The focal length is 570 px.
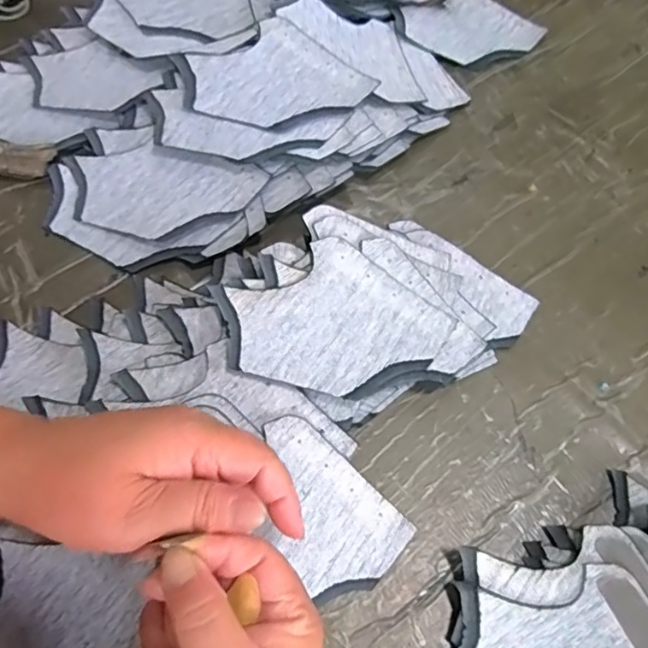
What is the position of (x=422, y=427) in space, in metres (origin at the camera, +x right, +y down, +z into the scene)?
(0.063, 0.066, 0.364)

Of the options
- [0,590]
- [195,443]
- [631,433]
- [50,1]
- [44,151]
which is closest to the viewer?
[195,443]

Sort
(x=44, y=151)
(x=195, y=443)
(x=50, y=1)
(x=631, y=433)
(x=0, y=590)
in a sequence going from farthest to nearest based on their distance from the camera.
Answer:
(x=50, y=1) → (x=44, y=151) → (x=631, y=433) → (x=0, y=590) → (x=195, y=443)

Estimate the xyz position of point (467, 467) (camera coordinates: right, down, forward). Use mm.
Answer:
(89, 89, 354)

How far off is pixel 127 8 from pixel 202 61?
0.092 meters

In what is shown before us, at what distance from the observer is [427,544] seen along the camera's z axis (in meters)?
0.335

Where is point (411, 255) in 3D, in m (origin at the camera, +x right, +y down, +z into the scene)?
(0.061, -0.048, 0.392)

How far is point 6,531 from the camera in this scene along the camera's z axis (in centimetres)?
32.3

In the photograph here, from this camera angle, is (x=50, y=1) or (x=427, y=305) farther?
(x=50, y=1)

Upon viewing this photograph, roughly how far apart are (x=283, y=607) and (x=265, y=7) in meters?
0.433

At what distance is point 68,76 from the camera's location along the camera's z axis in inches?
17.75

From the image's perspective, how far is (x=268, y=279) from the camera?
35.8cm

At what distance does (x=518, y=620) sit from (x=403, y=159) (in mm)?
326

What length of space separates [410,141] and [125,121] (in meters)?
0.220

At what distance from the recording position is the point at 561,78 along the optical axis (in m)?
0.488

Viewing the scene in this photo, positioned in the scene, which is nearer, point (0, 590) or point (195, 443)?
point (195, 443)

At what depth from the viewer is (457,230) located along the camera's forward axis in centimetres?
42.6

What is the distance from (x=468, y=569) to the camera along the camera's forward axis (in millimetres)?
313

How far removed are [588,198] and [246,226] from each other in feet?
0.869

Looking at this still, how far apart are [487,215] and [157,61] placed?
0.278m

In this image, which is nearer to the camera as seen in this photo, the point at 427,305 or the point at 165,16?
the point at 427,305

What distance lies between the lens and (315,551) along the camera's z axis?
1.073 ft

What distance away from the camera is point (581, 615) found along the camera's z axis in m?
0.305
